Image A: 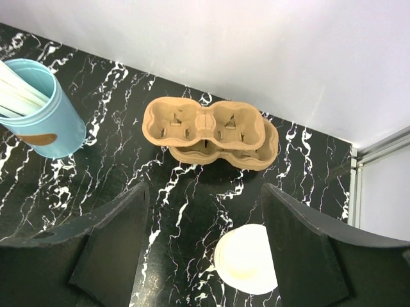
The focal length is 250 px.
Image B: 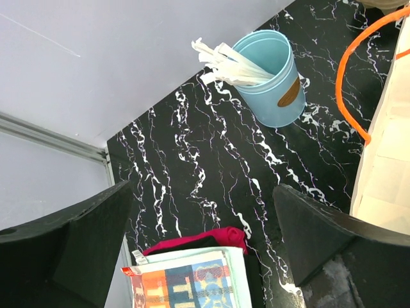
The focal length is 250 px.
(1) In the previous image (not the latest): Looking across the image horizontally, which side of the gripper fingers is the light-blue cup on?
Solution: left
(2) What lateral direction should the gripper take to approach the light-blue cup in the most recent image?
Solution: right
